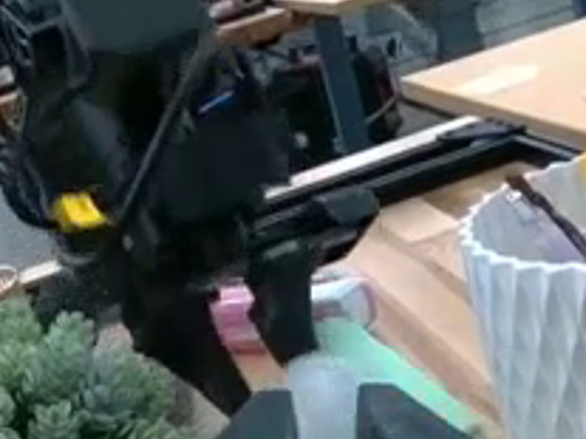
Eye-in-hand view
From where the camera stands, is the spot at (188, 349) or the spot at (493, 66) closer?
the spot at (188, 349)
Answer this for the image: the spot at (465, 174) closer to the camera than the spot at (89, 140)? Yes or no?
no
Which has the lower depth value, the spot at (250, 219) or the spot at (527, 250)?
the spot at (527, 250)
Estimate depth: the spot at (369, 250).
696 millimeters
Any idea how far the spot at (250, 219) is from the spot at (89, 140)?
85 millimeters
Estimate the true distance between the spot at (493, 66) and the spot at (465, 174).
450 millimeters
